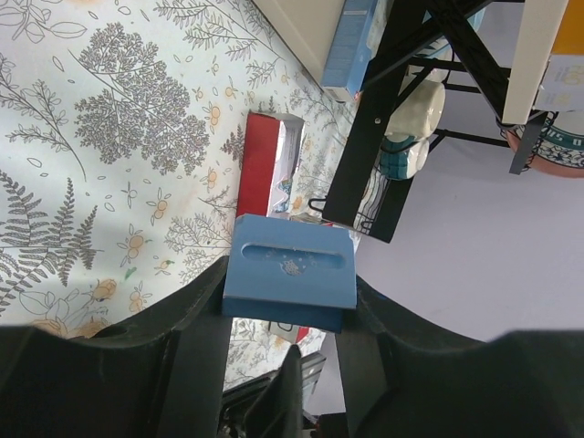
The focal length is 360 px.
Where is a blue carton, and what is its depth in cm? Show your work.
Position in the image: (290, 269)
Edge pixels: (229, 263), (355, 282)
Apparent span = sqrt((355 - 229)**2 + (282 - 263)**2) = 127 px
True span ~ 3.9 cm
Depth = focal length * true span / apparent span = 360 * 3.9 / 127 = 11.1 cm
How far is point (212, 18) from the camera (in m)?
0.29
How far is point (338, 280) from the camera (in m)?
0.11
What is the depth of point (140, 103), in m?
0.26
